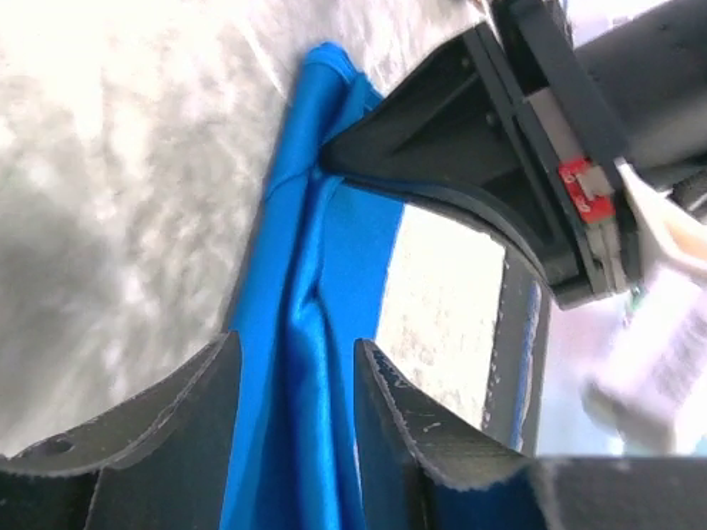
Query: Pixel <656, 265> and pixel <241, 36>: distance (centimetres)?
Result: 16.9
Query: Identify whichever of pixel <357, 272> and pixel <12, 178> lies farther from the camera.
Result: pixel <357, 272>
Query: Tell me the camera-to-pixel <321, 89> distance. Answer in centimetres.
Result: 24.8
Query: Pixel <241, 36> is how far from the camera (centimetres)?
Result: 22.1
